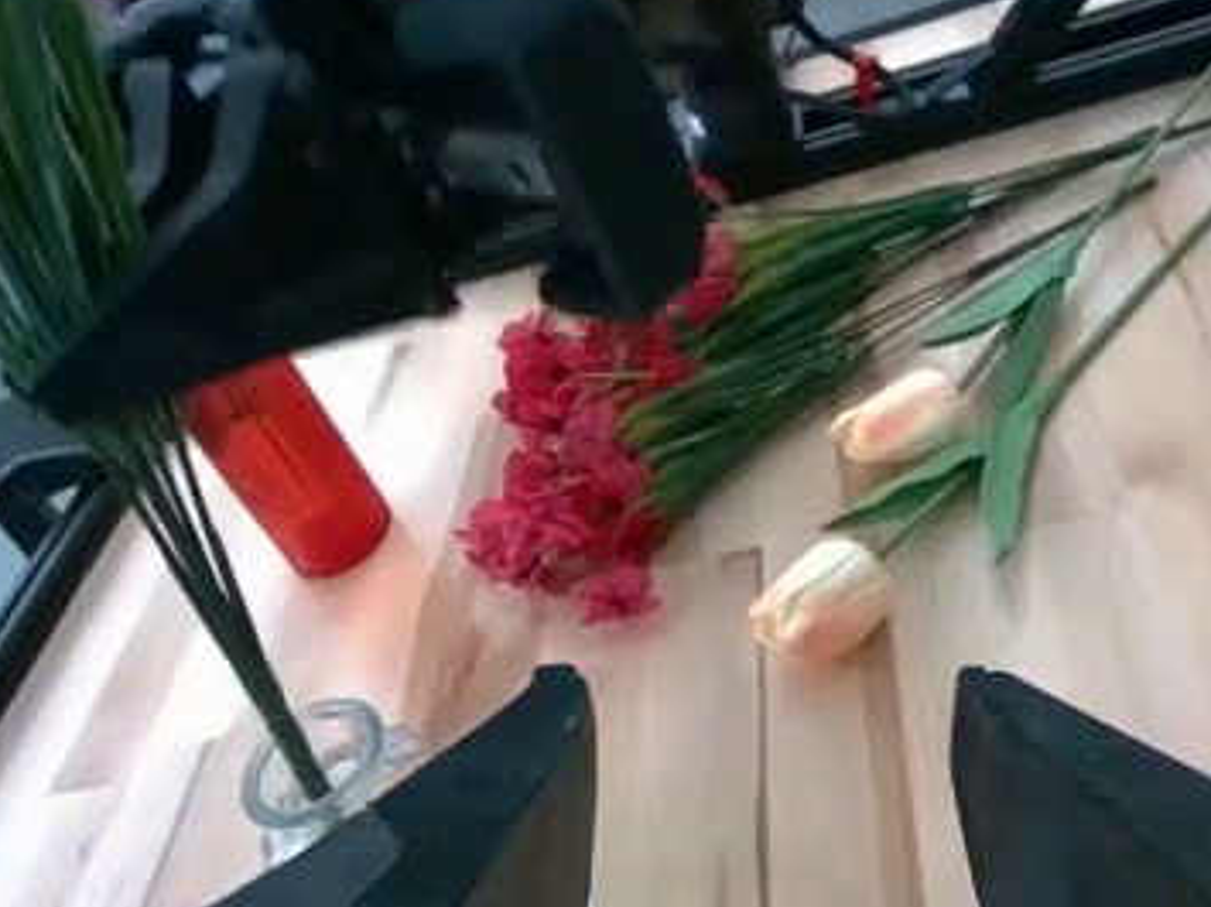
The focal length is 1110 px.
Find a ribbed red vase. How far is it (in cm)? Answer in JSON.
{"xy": [261, 426], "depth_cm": 45.9}
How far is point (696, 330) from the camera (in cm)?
49.9
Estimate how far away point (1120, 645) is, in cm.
33.9
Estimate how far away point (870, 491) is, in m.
0.42
